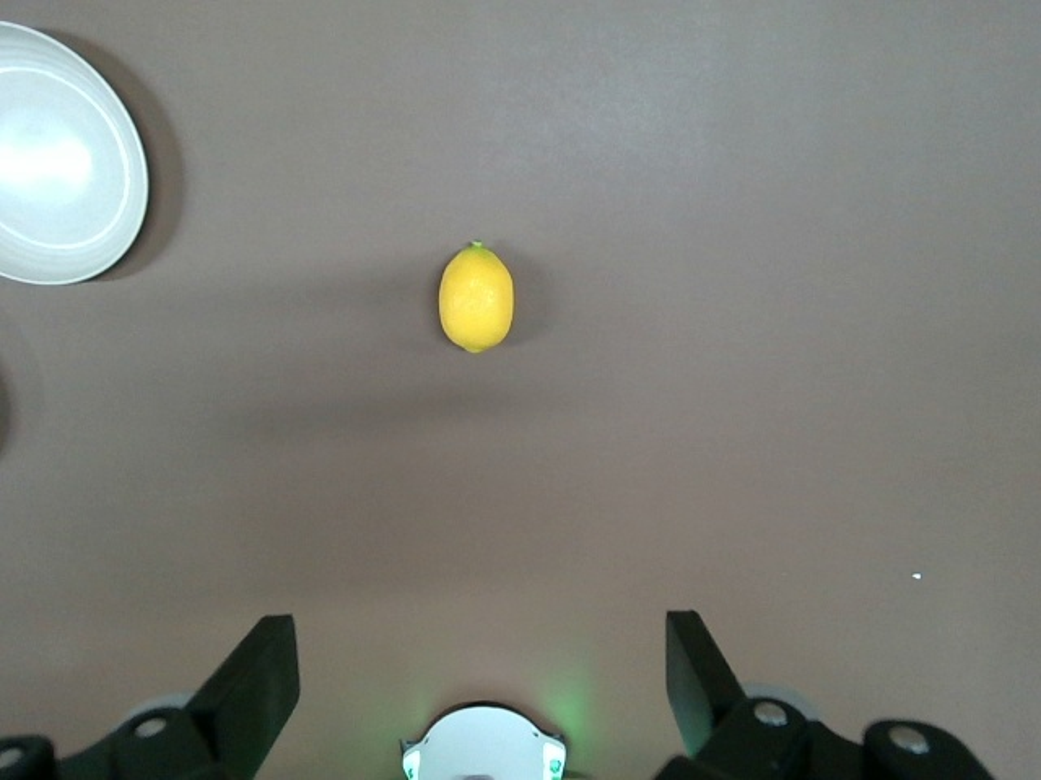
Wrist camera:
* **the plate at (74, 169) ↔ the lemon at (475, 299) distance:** 14.0 inches
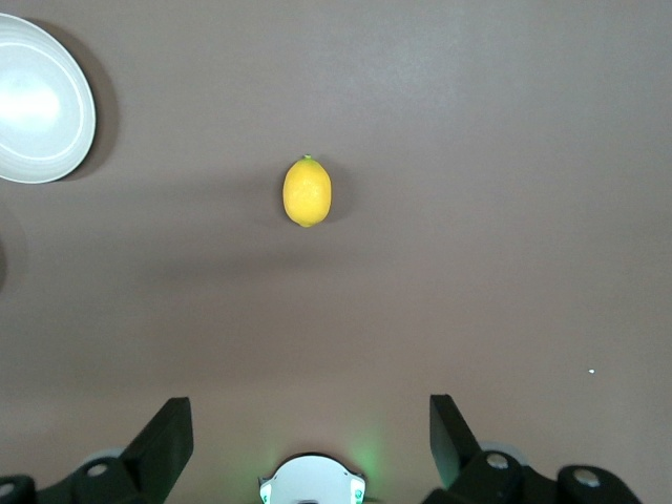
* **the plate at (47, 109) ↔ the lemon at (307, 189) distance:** 14.0 inches
